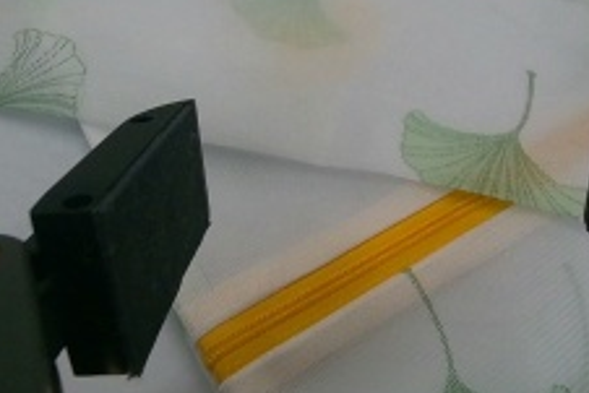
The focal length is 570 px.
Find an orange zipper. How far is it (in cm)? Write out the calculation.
Position in the image: (355, 277)
Edges: (207, 361), (478, 196)
Span in the image = √((478 - 207)² + (361 - 196)²) = 317 px
Real span ≈ 8.3 cm
Distance from the camera = focal length × real span / span in the image = 570 × 8.3 / 317 = 14.9 cm
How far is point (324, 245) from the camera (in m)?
0.15
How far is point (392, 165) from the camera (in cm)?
16.5
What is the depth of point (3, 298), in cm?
6.4
